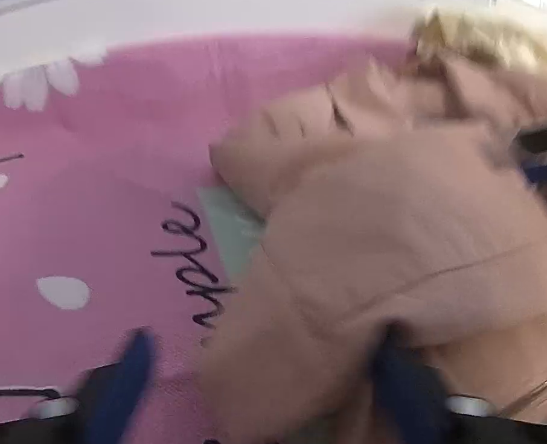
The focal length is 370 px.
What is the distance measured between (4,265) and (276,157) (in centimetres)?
19.7

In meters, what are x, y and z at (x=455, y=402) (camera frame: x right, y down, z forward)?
(0.043, 0.042, 0.073)

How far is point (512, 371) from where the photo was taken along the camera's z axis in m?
0.147

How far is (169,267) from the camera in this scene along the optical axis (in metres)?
0.209

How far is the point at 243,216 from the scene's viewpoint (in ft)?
0.803

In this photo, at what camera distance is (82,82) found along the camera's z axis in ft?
1.119

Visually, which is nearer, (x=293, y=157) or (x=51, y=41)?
(x=293, y=157)

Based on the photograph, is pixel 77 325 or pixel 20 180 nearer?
pixel 77 325

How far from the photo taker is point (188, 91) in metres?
0.379

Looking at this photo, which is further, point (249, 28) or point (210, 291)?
point (249, 28)

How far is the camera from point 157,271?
0.206m

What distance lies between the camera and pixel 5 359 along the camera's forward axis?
5.87 inches

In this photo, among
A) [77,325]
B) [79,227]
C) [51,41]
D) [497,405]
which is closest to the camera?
[497,405]

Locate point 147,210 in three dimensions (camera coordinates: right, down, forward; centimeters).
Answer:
(-8.6, -0.8, 24.5)

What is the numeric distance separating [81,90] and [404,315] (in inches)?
15.04

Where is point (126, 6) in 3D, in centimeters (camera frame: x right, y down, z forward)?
(-15.0, -22.6, 31.9)

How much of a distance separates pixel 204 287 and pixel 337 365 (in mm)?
110

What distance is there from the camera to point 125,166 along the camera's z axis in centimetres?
28.8

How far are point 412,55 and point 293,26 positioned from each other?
0.164 metres

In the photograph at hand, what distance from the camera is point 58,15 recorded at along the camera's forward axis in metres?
0.297

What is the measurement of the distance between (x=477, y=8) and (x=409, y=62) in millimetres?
164

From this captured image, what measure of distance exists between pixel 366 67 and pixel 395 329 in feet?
1.001

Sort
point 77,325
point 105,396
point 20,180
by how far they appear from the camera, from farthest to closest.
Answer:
point 20,180 → point 77,325 → point 105,396
